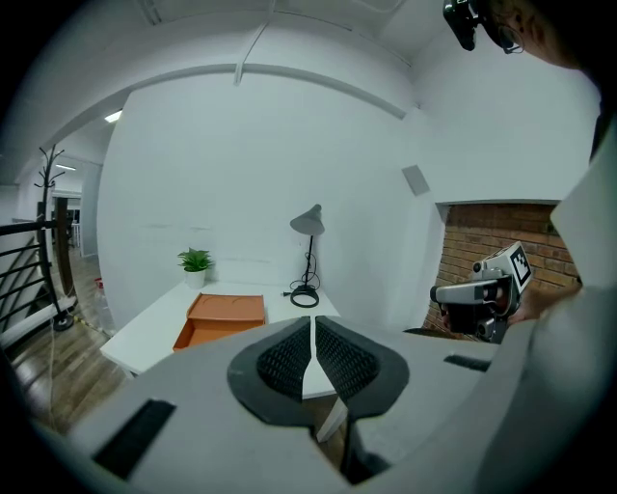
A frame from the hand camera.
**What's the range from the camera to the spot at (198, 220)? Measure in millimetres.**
681 mm from the camera.

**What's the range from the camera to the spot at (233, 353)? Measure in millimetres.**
53 mm from the camera.

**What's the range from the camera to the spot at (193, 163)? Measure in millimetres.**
624 mm from the camera.

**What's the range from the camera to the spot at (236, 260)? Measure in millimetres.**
762 mm from the camera.

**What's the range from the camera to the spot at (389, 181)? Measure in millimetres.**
910 mm from the camera.

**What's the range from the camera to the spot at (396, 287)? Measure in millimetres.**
1049 mm from the camera.

